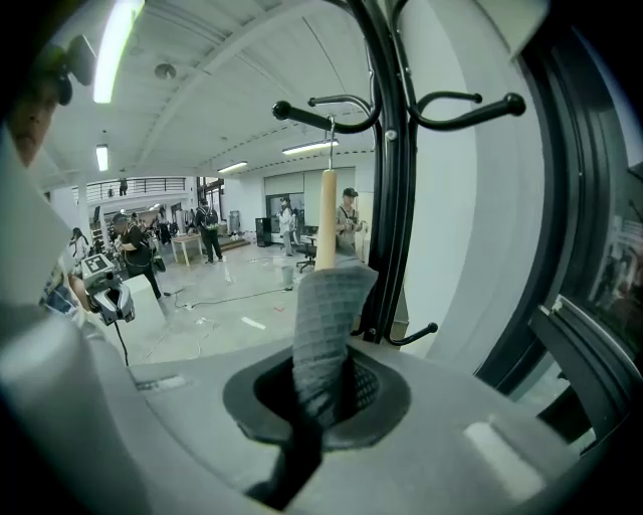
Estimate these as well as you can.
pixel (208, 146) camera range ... 2.5 m.
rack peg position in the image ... (305, 116)
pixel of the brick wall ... No brick wall in this image.
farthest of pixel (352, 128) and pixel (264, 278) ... Pixel (264, 278).
